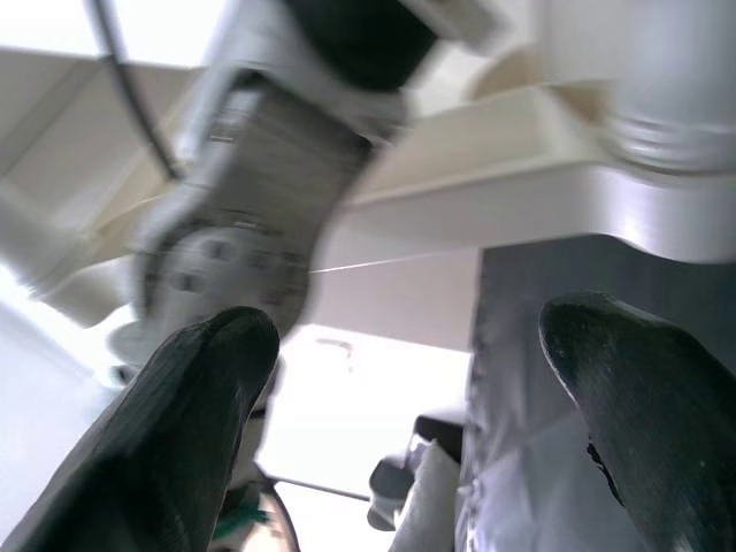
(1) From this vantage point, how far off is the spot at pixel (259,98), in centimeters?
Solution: It's roughly 12.1 centimeters from the lens.
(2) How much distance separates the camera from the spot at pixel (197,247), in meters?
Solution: Estimated at 0.124 meters.
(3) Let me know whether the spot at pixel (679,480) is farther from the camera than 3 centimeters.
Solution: Yes.
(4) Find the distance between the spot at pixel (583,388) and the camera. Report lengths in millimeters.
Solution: 89 millimeters.
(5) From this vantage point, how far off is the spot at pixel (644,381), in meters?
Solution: Roughly 0.070 meters.
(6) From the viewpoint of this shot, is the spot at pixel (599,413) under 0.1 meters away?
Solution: Yes.
